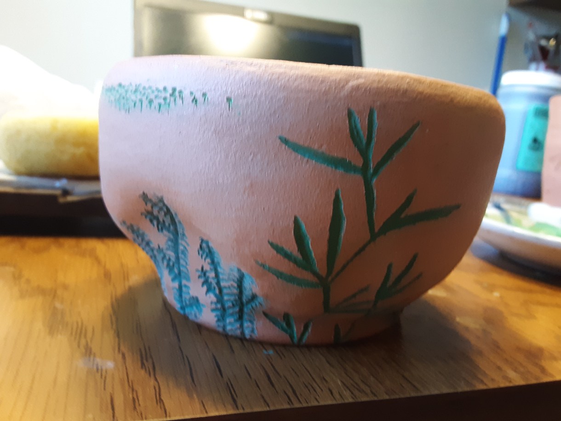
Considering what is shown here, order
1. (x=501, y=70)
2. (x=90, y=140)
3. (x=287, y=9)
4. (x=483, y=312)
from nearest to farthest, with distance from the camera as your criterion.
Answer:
(x=483, y=312) < (x=90, y=140) < (x=287, y=9) < (x=501, y=70)

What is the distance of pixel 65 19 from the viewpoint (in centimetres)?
53

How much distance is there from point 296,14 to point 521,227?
0.44m

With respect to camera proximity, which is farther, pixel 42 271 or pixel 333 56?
pixel 333 56

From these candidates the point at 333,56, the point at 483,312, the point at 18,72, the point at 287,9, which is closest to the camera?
the point at 483,312

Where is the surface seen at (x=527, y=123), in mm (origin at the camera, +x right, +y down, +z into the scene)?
(344, -122, 593)

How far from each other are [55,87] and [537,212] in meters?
0.45

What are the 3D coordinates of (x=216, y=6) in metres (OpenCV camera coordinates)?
(-0.07, -0.24, 0.50)

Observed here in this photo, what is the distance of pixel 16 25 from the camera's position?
51 cm

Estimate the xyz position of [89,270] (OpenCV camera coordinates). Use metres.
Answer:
(-0.10, 0.03, 0.23)

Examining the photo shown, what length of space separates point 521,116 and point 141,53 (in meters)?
0.51

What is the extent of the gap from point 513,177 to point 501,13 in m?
0.34

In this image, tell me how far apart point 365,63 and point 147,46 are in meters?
0.38

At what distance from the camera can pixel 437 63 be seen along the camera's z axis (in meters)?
0.73

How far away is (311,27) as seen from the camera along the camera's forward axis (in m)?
0.52

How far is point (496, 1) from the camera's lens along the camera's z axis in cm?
74

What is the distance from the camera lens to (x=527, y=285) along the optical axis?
28cm

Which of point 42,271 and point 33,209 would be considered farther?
point 33,209

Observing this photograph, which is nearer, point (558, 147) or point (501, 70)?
point (558, 147)

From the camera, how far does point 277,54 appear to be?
502mm

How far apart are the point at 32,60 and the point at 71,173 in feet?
1.01

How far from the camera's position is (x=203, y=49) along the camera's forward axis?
1.53 feet

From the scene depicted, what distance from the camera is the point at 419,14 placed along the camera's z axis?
0.70 meters
